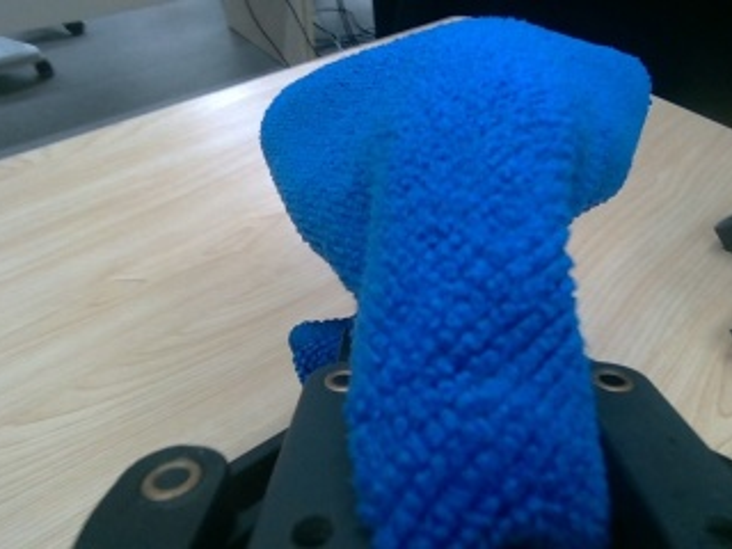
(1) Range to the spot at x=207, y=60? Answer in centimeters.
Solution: ~178.8 cm
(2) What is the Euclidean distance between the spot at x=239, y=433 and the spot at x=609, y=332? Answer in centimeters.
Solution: ~21.2 cm
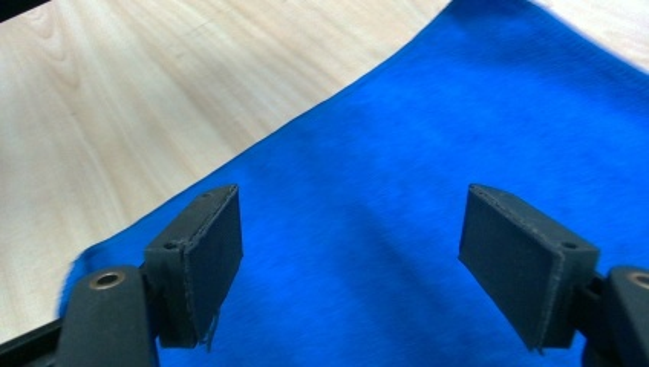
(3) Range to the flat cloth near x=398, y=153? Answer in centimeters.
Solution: ~17.8 cm
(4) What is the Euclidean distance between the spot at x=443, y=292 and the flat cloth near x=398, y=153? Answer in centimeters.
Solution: ~7.3 cm
